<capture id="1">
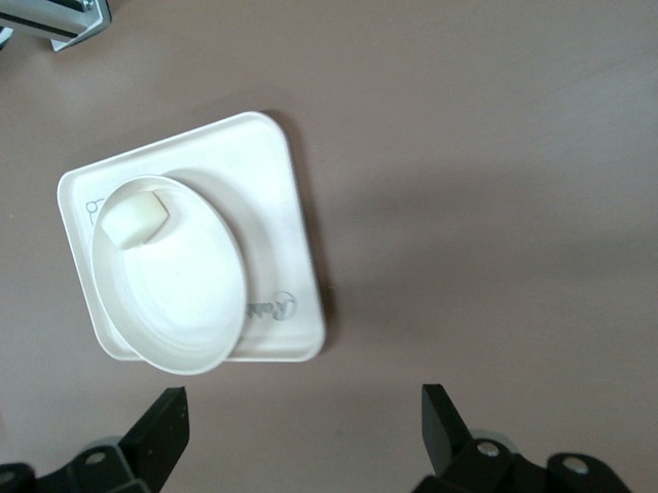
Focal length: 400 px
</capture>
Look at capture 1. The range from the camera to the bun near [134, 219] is 0.392 meters.
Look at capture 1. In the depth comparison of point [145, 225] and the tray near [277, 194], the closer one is the tray near [277, 194].
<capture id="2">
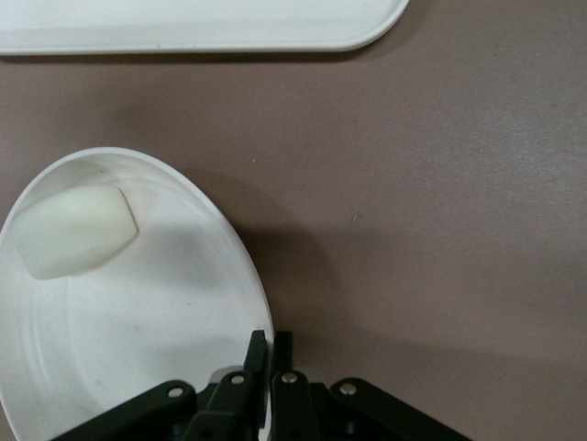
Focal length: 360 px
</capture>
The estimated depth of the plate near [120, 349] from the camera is 0.213 meters.
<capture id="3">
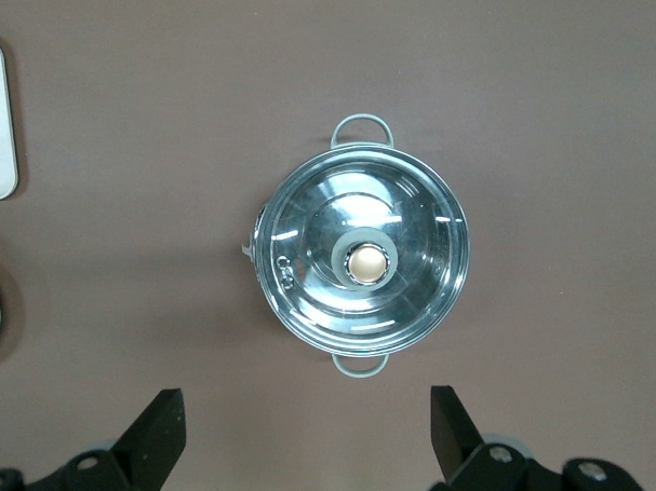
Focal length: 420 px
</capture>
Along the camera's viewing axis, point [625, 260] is 0.609 meters out.
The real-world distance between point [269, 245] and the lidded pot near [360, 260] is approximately 0.116 meters.
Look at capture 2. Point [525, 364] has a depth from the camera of 0.164 meters.
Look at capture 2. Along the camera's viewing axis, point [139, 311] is 0.208 meters out.
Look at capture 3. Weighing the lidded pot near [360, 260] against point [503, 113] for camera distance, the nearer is the lidded pot near [360, 260].
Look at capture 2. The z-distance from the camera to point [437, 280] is 0.172 meters.
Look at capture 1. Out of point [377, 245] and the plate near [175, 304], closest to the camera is point [377, 245].
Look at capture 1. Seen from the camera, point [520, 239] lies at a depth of 0.275 meters.
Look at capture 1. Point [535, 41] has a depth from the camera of 0.249 meters.
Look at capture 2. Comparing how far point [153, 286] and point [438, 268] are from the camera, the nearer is point [438, 268].
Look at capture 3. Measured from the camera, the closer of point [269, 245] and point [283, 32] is point [269, 245].
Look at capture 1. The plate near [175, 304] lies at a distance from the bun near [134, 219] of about 0.098 meters.
